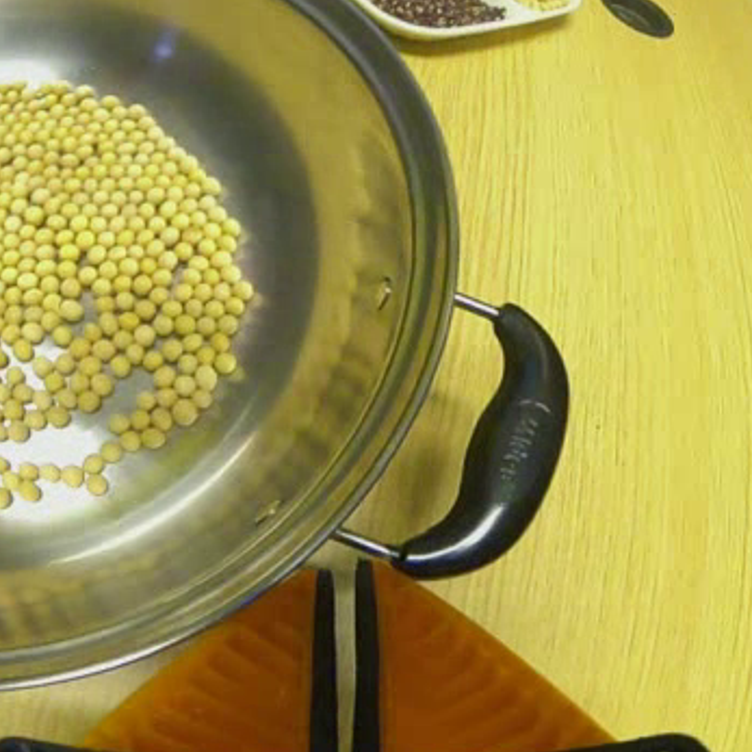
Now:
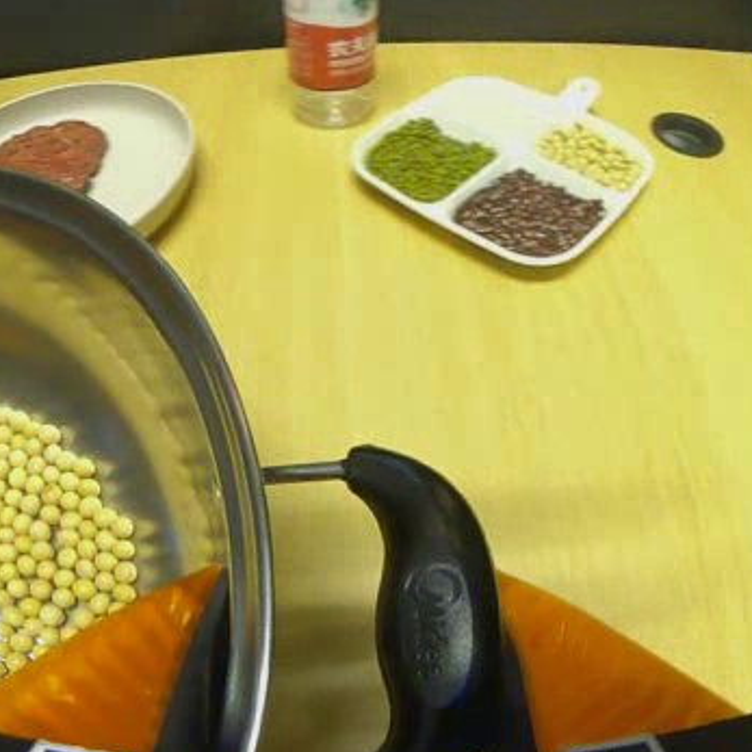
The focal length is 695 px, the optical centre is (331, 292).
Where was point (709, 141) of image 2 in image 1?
[657, 26]
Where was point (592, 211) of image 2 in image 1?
[490, 14]
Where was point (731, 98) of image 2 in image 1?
[703, 6]
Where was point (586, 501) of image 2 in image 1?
hidden
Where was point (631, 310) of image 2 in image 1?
[473, 109]
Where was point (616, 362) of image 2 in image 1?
hidden
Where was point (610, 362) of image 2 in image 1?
hidden
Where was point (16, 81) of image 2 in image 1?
out of view
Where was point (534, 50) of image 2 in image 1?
out of view
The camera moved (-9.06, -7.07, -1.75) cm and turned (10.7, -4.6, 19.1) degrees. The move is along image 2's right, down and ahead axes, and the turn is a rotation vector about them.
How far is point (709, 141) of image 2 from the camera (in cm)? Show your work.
Same point in image 1: (657, 26)
Lens distortion: too large to triangulate
Depth by eye ≈ 43.9 cm
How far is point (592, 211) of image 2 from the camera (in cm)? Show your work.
Same point in image 1: (490, 14)
Lens distortion: too large to triangulate
Depth by eye ≈ 37.6 cm
